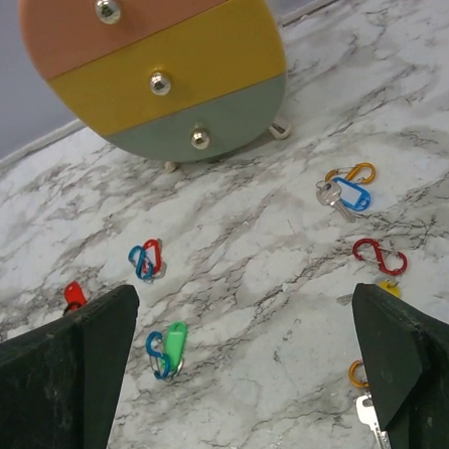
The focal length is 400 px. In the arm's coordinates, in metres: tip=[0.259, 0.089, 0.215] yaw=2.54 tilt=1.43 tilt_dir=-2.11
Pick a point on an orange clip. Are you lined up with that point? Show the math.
Orange clip: at (351, 372)
Spot straight below the gripper: (354, 389)
Error right in the image: about 0.000 m
Error up in the image: about 0.012 m
Image right, in the arm's axes = (cos(yaw), sin(yaw)) = (cos(2.54), sin(2.54)) = (-0.824, 0.566)
Image up, in the arm's axes = (-sin(yaw), cos(yaw)) = (-0.566, -0.824)
Move = error right * image right + error up * image up = 0.000 * (-0.824, 0.566) + 0.012 * (-0.566, -0.824) = (-0.007, -0.010) m
New position = tip + move = (0.259, 0.089) + (-0.007, -0.010) = (0.252, 0.079) m
Distance to move = sqrt((-0.007)^2 + (-0.010)^2) = 0.012 m
Lined up (within 0.02 m)? 0.012 < 0.02, so yes
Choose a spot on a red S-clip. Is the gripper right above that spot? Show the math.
Red S-clip: at (362, 242)
Spot straight below the gripper: (354, 389)
Error right in the image: about 0.025 m
Error up in the image: about 0.125 m
Image right, in the arm's axes = (cos(yaw), sin(yaw)) = (cos(2.54), sin(2.54)) = (-0.824, 0.566)
Image up, in the arm's axes = (-sin(yaw), cos(yaw)) = (-0.566, -0.824)
Move = error right * image right + error up * image up = 0.025 * (-0.824, 0.566) + 0.125 * (-0.566, -0.824) = (-0.091, -0.089) m
New position = tip + move = (0.259, 0.089) + (-0.091, -0.089) = (0.168, 0.000) m
Distance to move = sqrt((-0.091)^2 + (-0.089)^2) = 0.127 m
Lined up (within 0.02 m)? 0.127 >= 0.02, so no
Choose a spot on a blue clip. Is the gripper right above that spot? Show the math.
Blue clip: at (154, 336)
Spot straight below the gripper: (354, 389)
Error right in the image: about -0.195 m
Error up in the image: about 0.066 m
Image right, in the arm's axes = (cos(yaw), sin(yaw)) = (cos(2.54), sin(2.54)) = (-0.824, 0.566)
Image up, in the arm's axes = (-sin(yaw), cos(yaw)) = (-0.566, -0.824)
Move = error right * image right + error up * image up = -0.195 * (-0.824, 0.566) + 0.066 * (-0.566, -0.824) = (0.123, -0.165) m
New position = tip + move = (0.259, 0.089) + (0.123, -0.165) = (0.382, -0.076) m
Distance to move = sqrt(0.123^2 + (-0.165)^2) = 0.206 m
Lined up (within 0.02 m)? 0.206 >= 0.02, so no
